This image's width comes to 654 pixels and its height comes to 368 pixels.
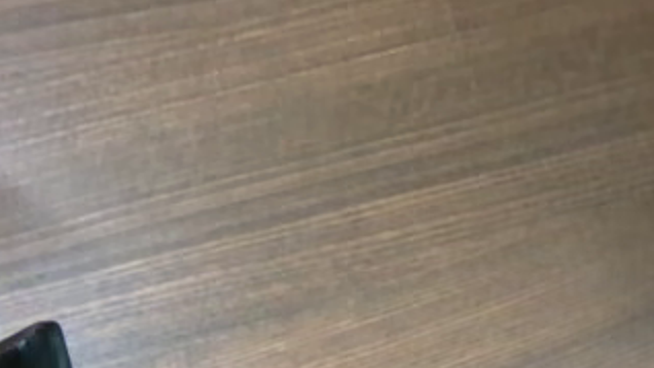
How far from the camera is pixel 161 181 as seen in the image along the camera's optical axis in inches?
13.00

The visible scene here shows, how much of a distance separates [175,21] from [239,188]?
9.5 cm

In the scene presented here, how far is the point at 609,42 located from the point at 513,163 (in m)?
0.087

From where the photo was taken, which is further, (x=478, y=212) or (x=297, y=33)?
(x=297, y=33)

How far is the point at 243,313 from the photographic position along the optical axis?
0.316 meters

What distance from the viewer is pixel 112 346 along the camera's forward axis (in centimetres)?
31.6

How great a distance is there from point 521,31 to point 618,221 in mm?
108

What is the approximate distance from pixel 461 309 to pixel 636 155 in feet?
0.386

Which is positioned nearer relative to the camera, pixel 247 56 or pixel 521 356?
pixel 521 356

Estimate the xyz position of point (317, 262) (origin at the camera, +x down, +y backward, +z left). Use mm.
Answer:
(36, -319, 3)

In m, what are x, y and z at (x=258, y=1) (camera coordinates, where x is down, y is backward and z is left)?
(-0.096, -0.347, 0.035)

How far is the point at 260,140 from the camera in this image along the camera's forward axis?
33.2 centimetres

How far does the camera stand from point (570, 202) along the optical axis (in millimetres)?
317

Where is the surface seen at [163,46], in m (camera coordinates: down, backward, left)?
(-0.070, -0.344, 0.082)

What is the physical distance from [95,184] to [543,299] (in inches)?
8.58

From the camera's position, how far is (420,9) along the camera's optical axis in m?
0.342

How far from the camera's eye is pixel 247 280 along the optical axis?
12.55 inches

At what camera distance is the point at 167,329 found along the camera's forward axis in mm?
317

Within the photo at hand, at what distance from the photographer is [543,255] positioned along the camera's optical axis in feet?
1.027

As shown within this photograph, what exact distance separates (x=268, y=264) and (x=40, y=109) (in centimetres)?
13.6
